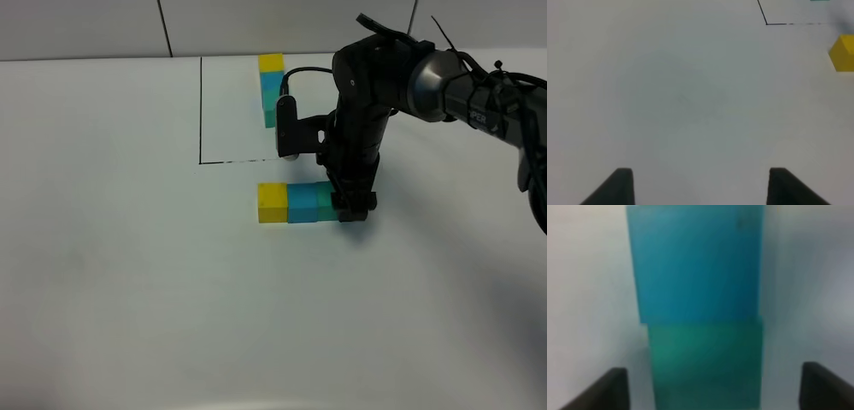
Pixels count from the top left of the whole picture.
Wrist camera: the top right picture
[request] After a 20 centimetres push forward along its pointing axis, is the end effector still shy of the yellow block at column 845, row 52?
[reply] Yes.
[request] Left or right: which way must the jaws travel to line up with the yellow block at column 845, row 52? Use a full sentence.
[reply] Relative to my fingers, the yellow block at column 845, row 52 is on my right.
